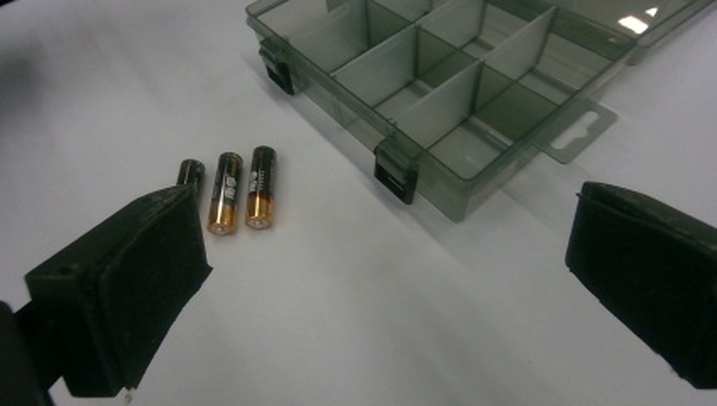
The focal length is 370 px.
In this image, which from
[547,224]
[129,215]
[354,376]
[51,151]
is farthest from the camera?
[51,151]

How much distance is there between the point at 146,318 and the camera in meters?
0.061

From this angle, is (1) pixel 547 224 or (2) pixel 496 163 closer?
(2) pixel 496 163

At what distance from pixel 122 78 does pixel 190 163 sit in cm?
13.8

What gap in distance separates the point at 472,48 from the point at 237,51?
17.9cm

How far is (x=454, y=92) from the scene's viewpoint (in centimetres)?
19.5

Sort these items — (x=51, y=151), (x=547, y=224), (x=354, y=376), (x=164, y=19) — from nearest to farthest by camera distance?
(x=354, y=376)
(x=547, y=224)
(x=51, y=151)
(x=164, y=19)

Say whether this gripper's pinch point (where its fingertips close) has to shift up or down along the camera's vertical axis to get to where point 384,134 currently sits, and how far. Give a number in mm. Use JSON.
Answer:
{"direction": "up", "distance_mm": 40}

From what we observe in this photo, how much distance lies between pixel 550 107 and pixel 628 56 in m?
0.057

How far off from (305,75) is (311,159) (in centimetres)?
5.1

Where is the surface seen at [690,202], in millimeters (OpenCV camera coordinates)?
(166, 0, 182)

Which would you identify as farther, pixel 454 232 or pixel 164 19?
pixel 164 19

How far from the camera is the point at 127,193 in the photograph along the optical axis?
22.4 cm

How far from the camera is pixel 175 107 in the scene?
0.861 ft

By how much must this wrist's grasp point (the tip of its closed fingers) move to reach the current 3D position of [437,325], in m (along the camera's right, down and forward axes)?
(0.026, 0.048, 0.050)

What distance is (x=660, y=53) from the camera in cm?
24.0

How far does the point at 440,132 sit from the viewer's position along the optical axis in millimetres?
213

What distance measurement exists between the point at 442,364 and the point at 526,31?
0.591ft

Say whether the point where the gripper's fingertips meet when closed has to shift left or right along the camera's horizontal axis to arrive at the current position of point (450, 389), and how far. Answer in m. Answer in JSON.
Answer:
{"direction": "right", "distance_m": 0.029}

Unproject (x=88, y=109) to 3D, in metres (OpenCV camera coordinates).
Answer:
(-0.202, -0.070, 0.274)

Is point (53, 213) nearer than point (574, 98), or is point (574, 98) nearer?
point (574, 98)

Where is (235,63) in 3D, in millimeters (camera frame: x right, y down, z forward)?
(-94, -107, 282)

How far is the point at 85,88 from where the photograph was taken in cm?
28.8

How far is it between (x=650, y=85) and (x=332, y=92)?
19.7cm

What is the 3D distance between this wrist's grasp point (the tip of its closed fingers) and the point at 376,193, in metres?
0.093

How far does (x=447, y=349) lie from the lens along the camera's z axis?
0.514ft

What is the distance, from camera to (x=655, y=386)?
142 millimetres
